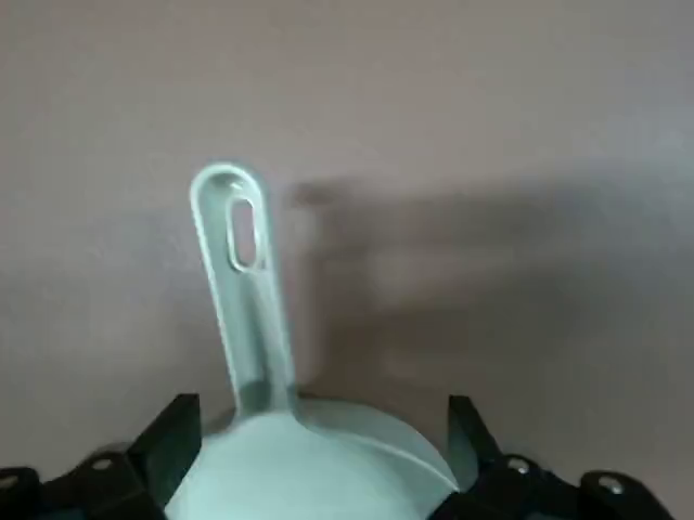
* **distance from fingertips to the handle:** 66 mm
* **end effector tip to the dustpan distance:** 70 mm
